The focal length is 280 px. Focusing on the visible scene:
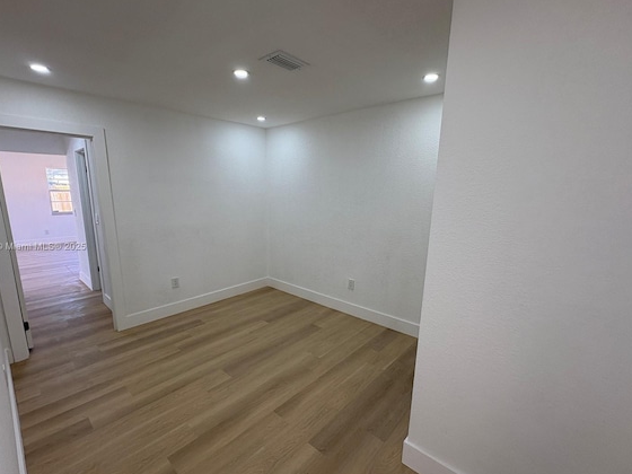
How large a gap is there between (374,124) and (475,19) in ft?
6.33

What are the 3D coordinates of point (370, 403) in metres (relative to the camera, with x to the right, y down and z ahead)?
(0.40, 1.24, 2.06)

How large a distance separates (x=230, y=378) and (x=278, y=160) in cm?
297

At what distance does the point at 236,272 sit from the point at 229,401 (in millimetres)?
2286

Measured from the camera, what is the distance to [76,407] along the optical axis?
6.16 feet

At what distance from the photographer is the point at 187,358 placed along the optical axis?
8.23ft

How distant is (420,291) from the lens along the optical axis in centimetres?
298

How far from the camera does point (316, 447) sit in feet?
5.49

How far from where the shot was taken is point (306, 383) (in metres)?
2.24

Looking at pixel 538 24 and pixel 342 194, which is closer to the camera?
pixel 538 24

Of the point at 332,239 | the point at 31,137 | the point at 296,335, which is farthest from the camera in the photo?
the point at 31,137

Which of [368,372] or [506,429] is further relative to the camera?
[368,372]

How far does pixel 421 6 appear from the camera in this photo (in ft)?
4.75

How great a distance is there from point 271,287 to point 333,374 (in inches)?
92.8

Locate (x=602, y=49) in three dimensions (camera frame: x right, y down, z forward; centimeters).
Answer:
(96, -63, 103)

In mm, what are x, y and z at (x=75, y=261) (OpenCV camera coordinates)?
(-5427, 561, 6016)

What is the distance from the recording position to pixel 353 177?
3355mm

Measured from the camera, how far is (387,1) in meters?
1.41

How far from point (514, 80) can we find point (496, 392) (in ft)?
4.36

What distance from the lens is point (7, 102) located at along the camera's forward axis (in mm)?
2196

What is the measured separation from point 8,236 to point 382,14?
335cm

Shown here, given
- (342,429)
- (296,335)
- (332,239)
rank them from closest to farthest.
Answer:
(342,429) → (296,335) → (332,239)
